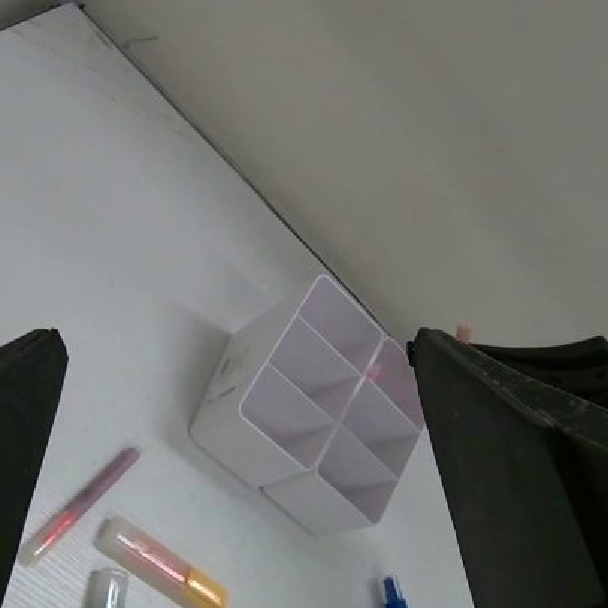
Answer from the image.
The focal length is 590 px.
Should you shift left or right to be lined up with the orange-yellow highlighter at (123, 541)?
left

Must the jaws be moved left so they line up with the pink pen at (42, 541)? True or false?
True.

Robot, how far forward along the approach axis is the orange-yellow highlighter from your fingertips? I need it in cm. Leave out the unit.
3.7

Tool tip moves 1cm along its heading. Still short of the pink pen afterwards? True or false?
True.

